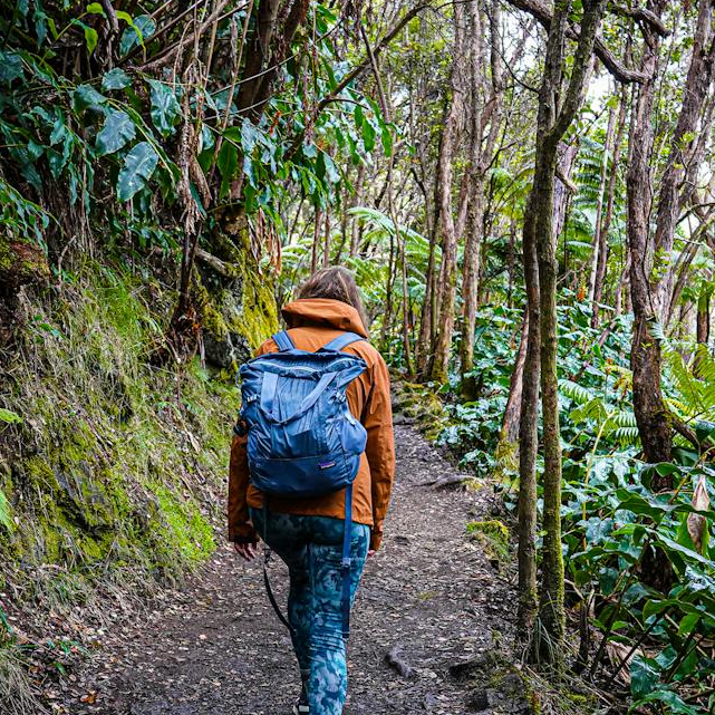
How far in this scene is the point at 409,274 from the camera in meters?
17.5

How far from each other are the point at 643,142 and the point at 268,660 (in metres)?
3.63

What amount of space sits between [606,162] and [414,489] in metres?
5.44

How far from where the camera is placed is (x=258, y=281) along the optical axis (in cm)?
846

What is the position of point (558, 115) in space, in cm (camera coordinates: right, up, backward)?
(88, 106, -360)

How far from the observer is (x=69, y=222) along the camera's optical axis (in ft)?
17.7

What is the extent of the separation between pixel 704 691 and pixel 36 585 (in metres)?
2.95

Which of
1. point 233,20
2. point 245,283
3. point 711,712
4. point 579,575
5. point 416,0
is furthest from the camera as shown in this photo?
point 416,0

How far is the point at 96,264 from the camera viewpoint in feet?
18.5

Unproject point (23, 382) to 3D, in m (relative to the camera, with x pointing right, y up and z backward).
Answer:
(-1.86, -0.14, -4.27)

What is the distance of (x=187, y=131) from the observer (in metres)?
4.82

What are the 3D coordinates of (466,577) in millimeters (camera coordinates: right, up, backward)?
(744, -1507, -5277)

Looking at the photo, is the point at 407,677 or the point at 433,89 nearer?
the point at 407,677

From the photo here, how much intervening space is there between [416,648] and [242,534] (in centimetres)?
155

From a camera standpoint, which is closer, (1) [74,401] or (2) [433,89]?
(1) [74,401]

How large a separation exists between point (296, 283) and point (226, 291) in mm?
7523

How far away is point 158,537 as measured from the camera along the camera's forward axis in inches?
187

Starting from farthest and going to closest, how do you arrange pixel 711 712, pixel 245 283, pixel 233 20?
pixel 245 283 > pixel 233 20 > pixel 711 712

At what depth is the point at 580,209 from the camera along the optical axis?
14.4 metres

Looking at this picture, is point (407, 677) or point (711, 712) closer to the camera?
point (711, 712)

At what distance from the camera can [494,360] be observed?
11.8 m

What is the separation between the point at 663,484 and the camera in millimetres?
4425

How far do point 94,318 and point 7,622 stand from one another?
8.07ft
